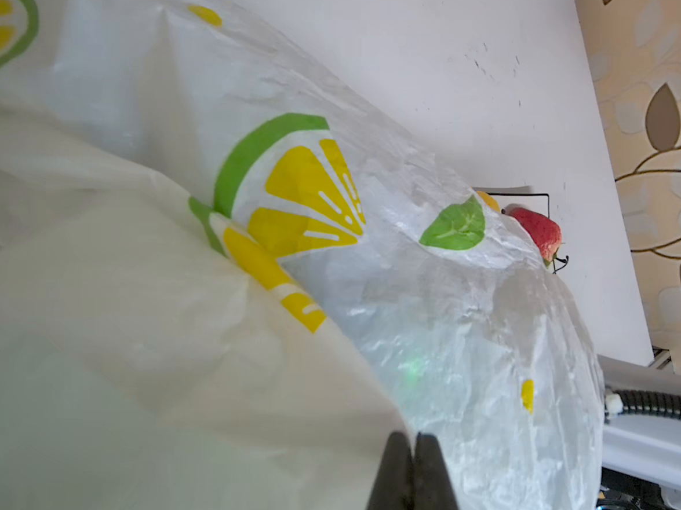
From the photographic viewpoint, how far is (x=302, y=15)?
15.13 inches

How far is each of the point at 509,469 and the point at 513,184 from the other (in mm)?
418

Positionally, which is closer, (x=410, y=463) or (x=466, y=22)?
(x=410, y=463)

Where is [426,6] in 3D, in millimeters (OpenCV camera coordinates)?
(109, -292, 462)

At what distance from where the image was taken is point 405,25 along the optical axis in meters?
0.443

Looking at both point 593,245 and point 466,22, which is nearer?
point 466,22

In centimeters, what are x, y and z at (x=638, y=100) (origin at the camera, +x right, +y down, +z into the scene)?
(55.8, -27.1, 62.1)

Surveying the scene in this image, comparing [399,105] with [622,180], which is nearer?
[399,105]

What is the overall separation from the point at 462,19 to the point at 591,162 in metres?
0.326

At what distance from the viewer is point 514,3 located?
0.552 metres

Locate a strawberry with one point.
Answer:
(541, 235)

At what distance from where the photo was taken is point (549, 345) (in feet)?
0.567

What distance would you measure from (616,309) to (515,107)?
13.99 inches

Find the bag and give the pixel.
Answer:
[281, 250]

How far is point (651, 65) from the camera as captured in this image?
1.938 ft

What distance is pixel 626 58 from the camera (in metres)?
0.626

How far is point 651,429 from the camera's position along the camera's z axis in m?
0.168

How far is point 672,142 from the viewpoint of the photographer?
1.913 ft

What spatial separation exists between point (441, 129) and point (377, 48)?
111mm
